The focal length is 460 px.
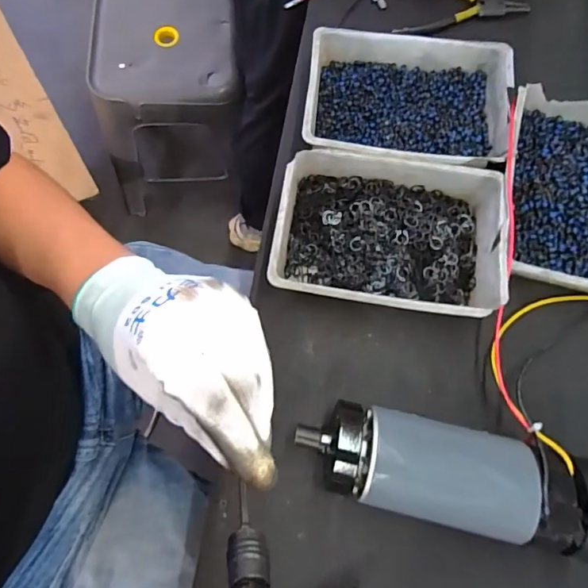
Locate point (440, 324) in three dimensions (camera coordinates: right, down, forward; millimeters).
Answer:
(135, 25, 457)

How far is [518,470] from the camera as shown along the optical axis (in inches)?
14.75

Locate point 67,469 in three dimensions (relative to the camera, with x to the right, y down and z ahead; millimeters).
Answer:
(-238, 179, 493)

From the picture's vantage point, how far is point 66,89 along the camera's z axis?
1.352m

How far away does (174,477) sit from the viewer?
1.968 feet

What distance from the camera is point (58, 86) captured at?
135.3 centimetres

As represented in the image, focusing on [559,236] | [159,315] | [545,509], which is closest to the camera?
[159,315]

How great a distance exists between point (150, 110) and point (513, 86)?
63.4 cm

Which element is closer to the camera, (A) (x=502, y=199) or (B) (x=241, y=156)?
(A) (x=502, y=199)

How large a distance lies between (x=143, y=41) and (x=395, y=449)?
842 millimetres

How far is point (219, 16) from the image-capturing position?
2.830ft

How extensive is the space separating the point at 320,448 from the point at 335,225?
0.202m

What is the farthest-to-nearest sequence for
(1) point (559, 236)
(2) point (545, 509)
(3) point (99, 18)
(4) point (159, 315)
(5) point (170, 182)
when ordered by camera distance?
(5) point (170, 182) → (3) point (99, 18) → (1) point (559, 236) → (2) point (545, 509) → (4) point (159, 315)

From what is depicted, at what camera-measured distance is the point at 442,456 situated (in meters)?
0.385

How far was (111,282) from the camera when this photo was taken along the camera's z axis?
0.301 metres

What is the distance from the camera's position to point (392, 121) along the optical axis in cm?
49.9

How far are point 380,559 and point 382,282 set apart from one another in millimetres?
244

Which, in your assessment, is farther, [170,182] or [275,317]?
[170,182]

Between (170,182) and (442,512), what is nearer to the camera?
(442,512)

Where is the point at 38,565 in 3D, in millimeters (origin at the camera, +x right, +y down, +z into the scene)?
(-270, 280, 507)

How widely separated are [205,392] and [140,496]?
0.408 meters

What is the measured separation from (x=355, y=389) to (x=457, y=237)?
0.577ft

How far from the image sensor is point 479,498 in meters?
0.376
